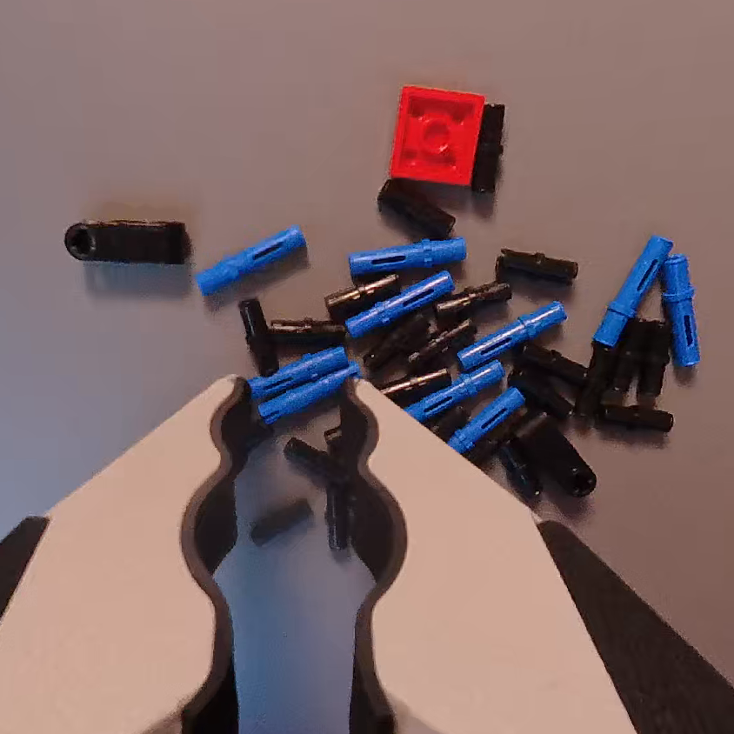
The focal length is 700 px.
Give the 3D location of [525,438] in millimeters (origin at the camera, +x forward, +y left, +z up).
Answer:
(161, -34, -17)

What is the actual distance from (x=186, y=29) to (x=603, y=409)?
0.12 m

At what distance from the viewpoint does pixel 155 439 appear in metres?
0.11

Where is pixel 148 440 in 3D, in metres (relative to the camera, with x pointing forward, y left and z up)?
(0.107, 0.035, -0.012)

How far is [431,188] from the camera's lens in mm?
152

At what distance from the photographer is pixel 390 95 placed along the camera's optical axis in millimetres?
147

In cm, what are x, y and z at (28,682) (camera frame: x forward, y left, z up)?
(6.6, 3.5, -3.3)

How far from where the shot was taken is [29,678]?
0.217 feet

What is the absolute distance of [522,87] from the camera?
15.0cm

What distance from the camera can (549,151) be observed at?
0.502 ft

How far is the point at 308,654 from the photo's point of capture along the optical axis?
176 mm

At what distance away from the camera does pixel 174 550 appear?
3.36 inches

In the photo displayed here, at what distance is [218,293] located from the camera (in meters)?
0.15
